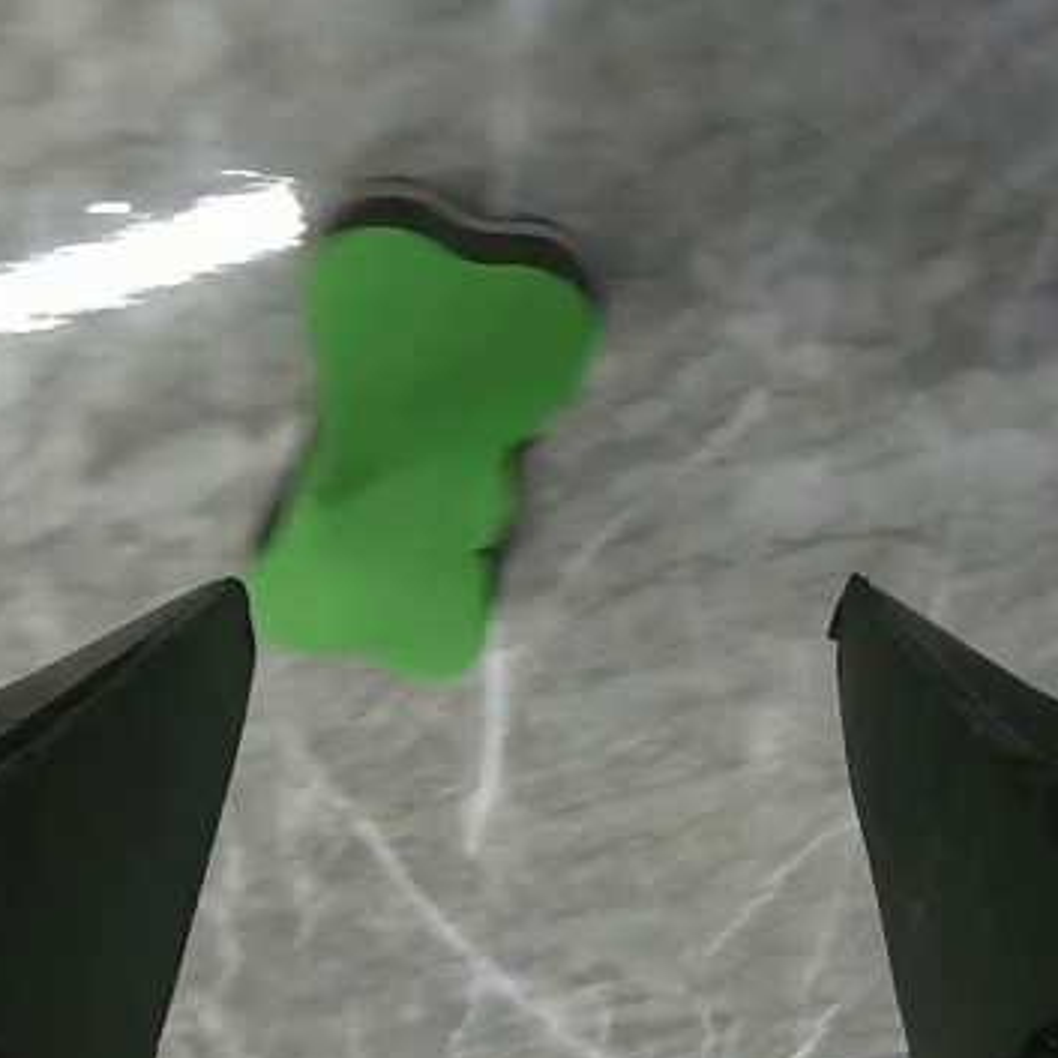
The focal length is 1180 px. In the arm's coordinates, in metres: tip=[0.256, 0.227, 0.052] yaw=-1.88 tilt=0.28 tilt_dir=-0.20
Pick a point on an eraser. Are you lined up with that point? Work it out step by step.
Eraser: at (412, 463)
Where the gripper would land: (557, 445)
Error right in the image: about -0.019 m
Error up in the image: about 0.009 m
Image right, in the arm's axes = (cos(yaw), sin(yaw)) = (cos(-1.88), sin(-1.88)) = (-0.304, -0.953)
Image up, in the arm's axes = (-sin(yaw), cos(yaw)) = (0.953, -0.304)
Move = error right * image right + error up * image up = -0.019 * (-0.304, -0.953) + 0.009 * (0.953, -0.304) = (0.014, 0.015) m
Goal = tip + move = (0.256, 0.227) + (0.014, 0.015) = (0.270, 0.242) m
Distance to move = sqrt(0.014^2 + 0.015^2) = 0.021 m
Lined up (within 0.02 m)? 0.021 >= 0.02, so no
